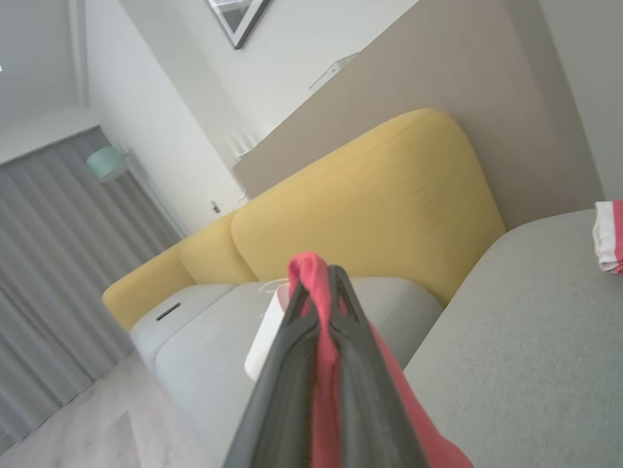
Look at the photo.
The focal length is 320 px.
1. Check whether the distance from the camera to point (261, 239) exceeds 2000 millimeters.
Nope
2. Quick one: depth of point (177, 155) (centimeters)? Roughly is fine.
228 centimeters
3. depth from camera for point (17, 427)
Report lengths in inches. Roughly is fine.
100 inches
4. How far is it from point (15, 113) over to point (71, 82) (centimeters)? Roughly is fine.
55 centimeters
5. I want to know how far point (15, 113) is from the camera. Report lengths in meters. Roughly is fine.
2.78 meters
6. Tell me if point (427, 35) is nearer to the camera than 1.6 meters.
Yep
